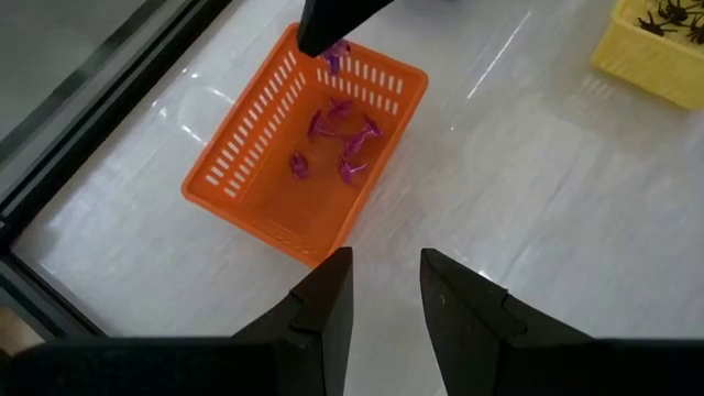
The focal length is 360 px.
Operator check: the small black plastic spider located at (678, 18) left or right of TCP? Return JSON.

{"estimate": "right"}

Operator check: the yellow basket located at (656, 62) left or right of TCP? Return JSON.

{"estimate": "right"}

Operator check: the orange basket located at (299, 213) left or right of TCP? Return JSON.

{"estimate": "left"}

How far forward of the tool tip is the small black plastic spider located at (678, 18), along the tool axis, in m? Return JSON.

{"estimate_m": 0.245}

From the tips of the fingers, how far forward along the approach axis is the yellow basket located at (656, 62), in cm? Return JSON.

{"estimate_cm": 18.3}

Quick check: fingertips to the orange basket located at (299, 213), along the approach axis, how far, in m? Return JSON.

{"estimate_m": 0.163}

